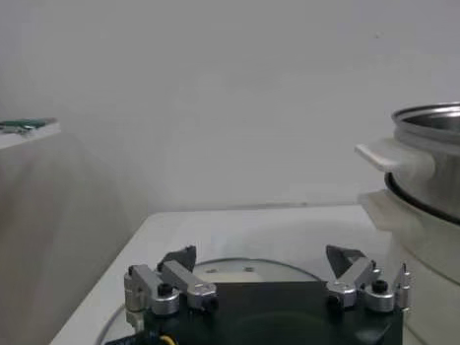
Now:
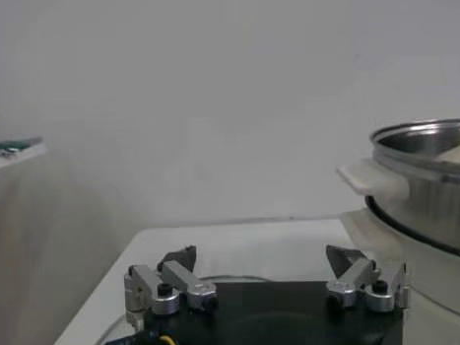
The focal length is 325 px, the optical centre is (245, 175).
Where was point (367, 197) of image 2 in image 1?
[387, 177]
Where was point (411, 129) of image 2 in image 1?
[434, 111]
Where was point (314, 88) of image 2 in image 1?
[331, 71]
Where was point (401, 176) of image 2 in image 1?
[425, 153]
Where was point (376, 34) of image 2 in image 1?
[397, 15]
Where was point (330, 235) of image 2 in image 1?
[344, 220]
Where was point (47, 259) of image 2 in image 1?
[61, 241]
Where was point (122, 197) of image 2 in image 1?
[135, 180]
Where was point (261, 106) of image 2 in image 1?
[276, 90]
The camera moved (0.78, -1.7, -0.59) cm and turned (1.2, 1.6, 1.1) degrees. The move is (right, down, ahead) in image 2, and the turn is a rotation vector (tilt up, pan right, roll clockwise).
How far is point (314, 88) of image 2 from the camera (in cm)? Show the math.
In image 1: (331, 71)
Lens distortion: small
Corrected for the turn = (331, 71) rotated by (-1.2, -1.6, -1.1) degrees = (319, 78)
Parallax in y = 78 - 88 = -10 px
Pixels from centre = 78 - 175 = -97 px
Depth = (focal length × move down - pixels from centre × move ahead) / parallax = (325 × (-1.7) - (-97) × (-0.59)) / (-10) = (-552.5 - 57.23) / (-10) = -609.73 / (-10) = 61.0 cm
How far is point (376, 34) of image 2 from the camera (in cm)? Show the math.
In image 1: (397, 15)
Lens distortion: small
Corrected for the turn = (397, 15) rotated by (-1.2, -1.6, -1.1) degrees = (382, 23)
Parallax in y = 23 - 34 = -11 px
Pixels from centre = 23 - 175 = -152 px
Depth = (focal length × move down - pixels from centre × move ahead) / parallax = (325 × (-1.7) - (-152) × (-0.59)) / (-11) = (-552.5 - 89.68) / (-11) = -642.18 / (-11) = 58.4 cm
